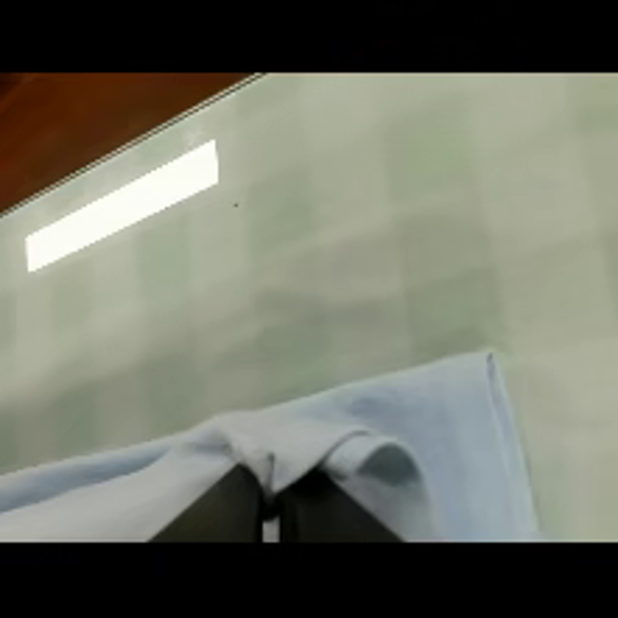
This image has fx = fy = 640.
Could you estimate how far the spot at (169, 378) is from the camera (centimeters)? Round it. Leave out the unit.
35
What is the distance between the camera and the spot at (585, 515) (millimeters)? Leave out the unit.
230
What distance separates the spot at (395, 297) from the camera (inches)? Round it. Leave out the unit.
11
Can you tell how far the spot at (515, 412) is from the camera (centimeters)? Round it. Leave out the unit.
25
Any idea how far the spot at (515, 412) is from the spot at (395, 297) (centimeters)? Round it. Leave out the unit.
7
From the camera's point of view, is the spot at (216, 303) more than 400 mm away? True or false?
false
